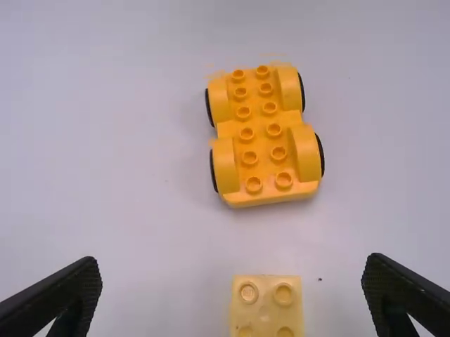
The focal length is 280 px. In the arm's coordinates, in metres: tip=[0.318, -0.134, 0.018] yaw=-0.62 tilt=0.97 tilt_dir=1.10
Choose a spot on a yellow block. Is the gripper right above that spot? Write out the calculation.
Yellow block: pixel (266, 301)
Where the gripper would land: (249, 282)
Offset right in the image ≈ 0.008 m
Offset up in the image ≈ -0.008 m
Image right, in the arm's axes = (cos(yaw), sin(yaw)) = (cos(-0.62), sin(-0.62)) = (0.814, -0.581)
Image up, in the arm's axes = (-sin(yaw), cos(yaw)) = (0.581, 0.814)
Move = offset right × image right + offset up × image up = 0.008 × (0.814, -0.581) + (-0.008) × (0.581, 0.814) = (0.002, -0.011) m
Goal = tip + move = (0.318, -0.134) + (0.002, -0.011) = (0.320, -0.145) m
Length of the move = √(0.002² + (-0.011)²) = 0.011 m
Lined up (within 0.02 m)? 0.011 < 0.02, so yes
